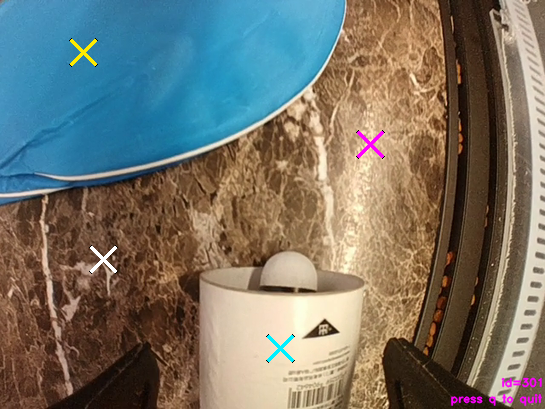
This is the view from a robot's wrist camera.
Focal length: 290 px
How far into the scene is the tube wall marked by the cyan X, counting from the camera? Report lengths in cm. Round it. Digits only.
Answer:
8
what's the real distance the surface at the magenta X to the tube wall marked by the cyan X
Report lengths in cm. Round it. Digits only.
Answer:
12
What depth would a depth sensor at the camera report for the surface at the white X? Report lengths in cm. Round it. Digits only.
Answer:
14
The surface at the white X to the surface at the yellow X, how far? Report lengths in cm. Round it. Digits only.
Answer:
13
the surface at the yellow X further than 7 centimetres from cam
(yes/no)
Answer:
Yes.
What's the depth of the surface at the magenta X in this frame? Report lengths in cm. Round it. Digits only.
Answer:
15
